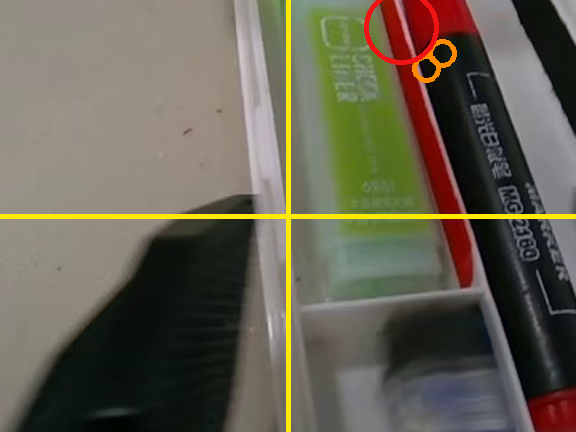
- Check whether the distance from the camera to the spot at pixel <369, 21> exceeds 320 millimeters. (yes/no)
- no
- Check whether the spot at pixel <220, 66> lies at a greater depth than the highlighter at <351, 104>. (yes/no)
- yes
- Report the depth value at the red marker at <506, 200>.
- approximately 134 millimeters
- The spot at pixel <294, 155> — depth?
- approximately 140 millimeters
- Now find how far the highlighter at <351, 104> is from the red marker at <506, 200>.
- approximately 41 millimeters
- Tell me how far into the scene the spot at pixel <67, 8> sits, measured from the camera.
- approximately 174 millimeters
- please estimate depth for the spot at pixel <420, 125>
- approximately 145 millimeters
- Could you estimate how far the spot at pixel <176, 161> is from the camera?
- approximately 153 millimeters
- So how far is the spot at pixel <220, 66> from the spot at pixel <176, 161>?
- approximately 32 millimeters
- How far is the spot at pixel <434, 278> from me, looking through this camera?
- approximately 125 millimeters
